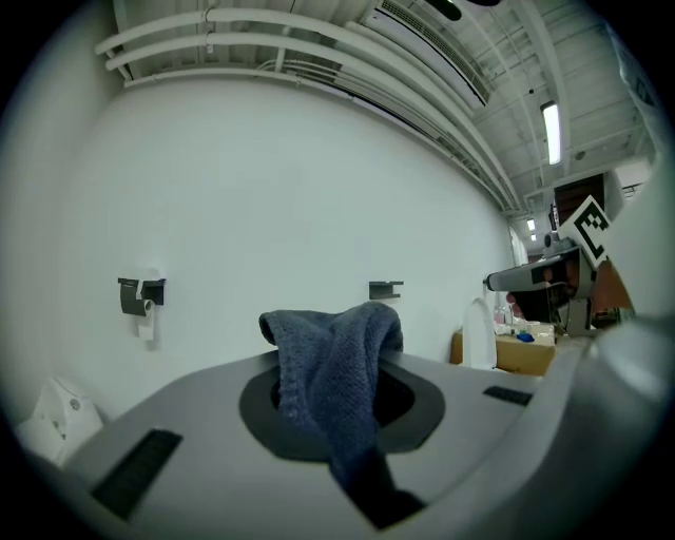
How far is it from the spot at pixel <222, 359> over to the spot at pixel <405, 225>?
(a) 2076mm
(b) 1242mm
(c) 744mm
(b) 1242mm

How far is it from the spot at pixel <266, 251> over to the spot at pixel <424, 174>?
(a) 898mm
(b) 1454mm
(b) 1454mm

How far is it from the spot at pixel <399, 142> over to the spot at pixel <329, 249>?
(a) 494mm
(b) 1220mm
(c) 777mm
(b) 1220mm

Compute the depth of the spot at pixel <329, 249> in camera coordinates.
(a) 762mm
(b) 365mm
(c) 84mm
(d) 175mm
(a) 762mm

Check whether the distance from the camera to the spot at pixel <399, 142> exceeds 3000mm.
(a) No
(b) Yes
(a) No

